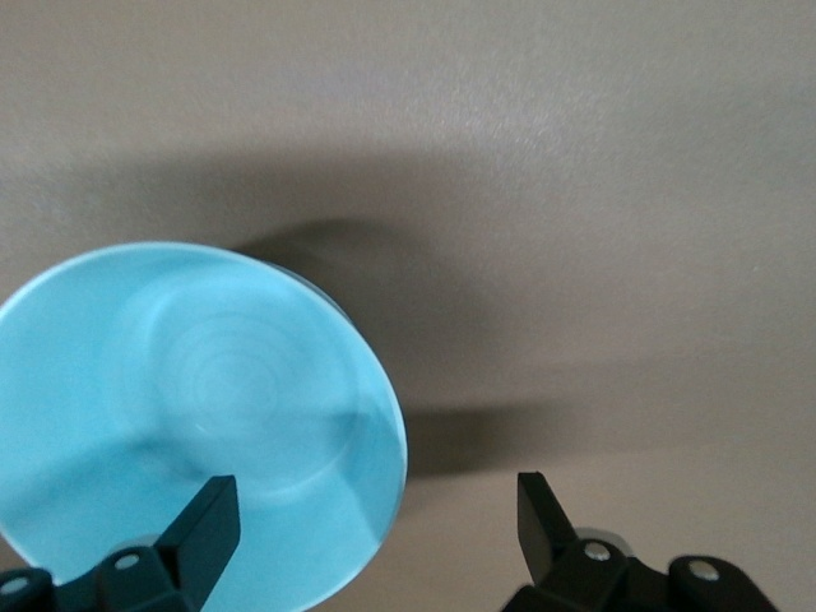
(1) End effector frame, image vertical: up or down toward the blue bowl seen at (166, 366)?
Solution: Nudge it up.
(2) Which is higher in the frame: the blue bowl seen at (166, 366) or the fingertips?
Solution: The blue bowl seen at (166, 366) is higher in the frame.
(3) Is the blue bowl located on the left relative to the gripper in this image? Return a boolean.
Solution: true
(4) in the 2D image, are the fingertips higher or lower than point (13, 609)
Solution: In the 2D image, the fingertips appear higher than point (13, 609).
